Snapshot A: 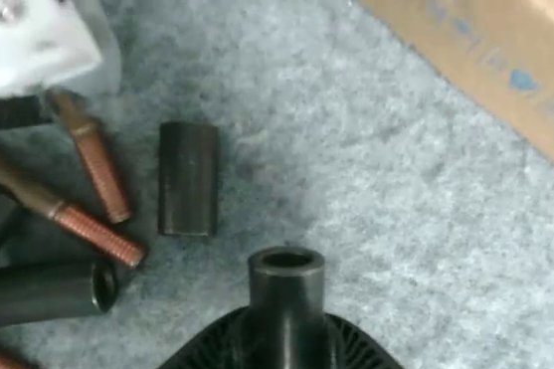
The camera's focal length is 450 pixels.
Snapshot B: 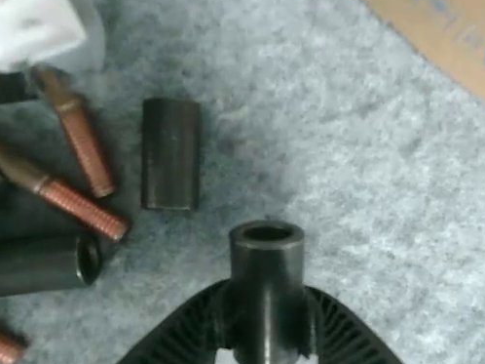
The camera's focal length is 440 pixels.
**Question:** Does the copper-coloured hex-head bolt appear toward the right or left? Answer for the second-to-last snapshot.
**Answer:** left

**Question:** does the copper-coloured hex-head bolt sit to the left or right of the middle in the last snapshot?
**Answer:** left

